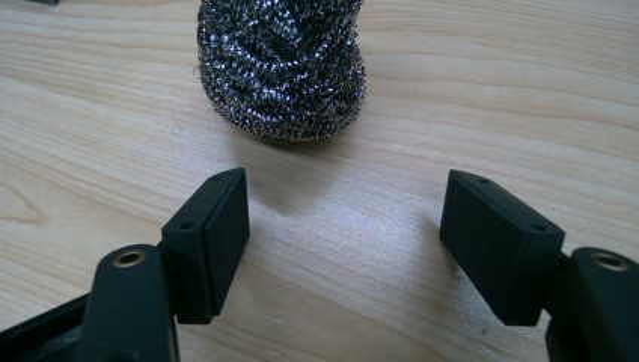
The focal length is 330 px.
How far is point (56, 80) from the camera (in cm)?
13.9
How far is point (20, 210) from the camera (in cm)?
11.2
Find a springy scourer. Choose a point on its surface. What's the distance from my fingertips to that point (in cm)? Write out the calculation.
Where the fingertips would meet: at (344, 199), depth ≈ 11.2 cm
Springy scourer: at (282, 65), depth ≈ 8.9 cm
Forward = object depth - fingertip depth = 8.9 - 11.2 = -2.3 cm
Right of the fingertips ≈ -1.9 cm
Down from the fingertips ≈ -3.8 cm
Straight-line distance = sqrt(forward^2 + right^2 + down^2) = sqrt((-2.3)^2 + (-1.9)^2 + (-3.8)^2) = 4.8 cm
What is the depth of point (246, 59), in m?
0.09
